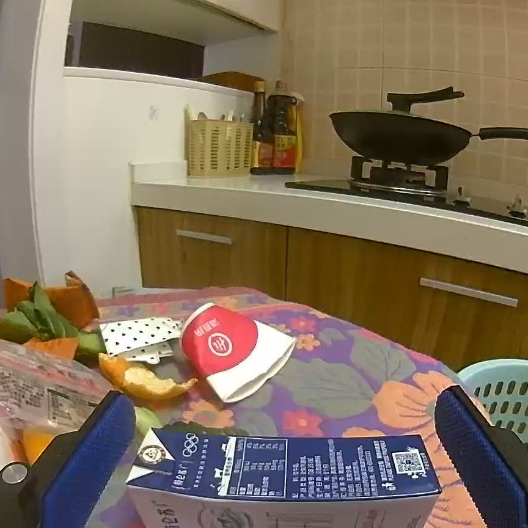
To get the wicker basket at (219, 147) over to the red-and-white paper cup, would it have to move closer to the camera or farther from the camera? Return JSON.
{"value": "closer"}

In the image, to move the wicker basket at (219, 147) to the red-and-white paper cup, is the direction down or up? Return JSON.
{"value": "down"}

Is the measured width of the red-and-white paper cup above 3 cm? Return JSON.
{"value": true}

